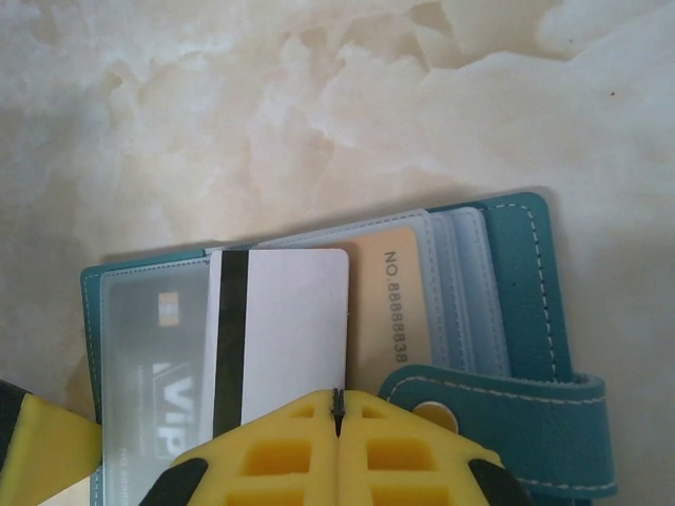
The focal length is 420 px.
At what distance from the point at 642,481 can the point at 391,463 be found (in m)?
0.058

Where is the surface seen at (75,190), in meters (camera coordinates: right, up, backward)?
(-0.113, 0.029, -0.177)

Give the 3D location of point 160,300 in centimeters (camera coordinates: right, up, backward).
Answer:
(-5.9, -1.5, -13.8)

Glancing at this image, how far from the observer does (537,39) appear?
10.4 cm

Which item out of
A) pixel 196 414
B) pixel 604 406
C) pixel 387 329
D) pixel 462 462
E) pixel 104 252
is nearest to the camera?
pixel 462 462

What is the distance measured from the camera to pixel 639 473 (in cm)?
8.7

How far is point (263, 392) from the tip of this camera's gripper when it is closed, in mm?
29

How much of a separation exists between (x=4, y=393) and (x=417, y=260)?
0.122 m

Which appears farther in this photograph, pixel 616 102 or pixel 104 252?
pixel 104 252

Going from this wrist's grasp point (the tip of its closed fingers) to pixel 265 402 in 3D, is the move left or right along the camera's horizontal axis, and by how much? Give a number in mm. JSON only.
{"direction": "left", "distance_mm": 20}

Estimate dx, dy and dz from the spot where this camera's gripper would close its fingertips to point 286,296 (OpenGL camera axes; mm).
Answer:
(-15, 25, -20)

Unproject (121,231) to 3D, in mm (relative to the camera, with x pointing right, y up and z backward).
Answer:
(-85, 10, -162)

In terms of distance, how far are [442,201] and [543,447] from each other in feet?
0.201

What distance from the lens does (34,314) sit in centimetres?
18.0

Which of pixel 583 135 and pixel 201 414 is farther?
pixel 201 414

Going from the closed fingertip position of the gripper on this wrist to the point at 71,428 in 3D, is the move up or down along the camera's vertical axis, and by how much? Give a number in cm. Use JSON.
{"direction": "down", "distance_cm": 2.0}

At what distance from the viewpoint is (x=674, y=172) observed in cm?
8.9

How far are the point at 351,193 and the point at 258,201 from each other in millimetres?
33

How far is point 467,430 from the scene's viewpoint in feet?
0.296

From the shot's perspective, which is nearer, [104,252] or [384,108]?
[384,108]

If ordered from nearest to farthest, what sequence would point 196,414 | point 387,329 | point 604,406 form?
point 604,406, point 387,329, point 196,414

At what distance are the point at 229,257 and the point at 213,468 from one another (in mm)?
69

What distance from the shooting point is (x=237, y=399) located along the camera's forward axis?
0.384 feet

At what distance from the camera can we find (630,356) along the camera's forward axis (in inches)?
3.51

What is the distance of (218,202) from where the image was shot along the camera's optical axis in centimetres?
14.2

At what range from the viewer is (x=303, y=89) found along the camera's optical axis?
0.433ft

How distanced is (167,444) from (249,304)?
57 millimetres
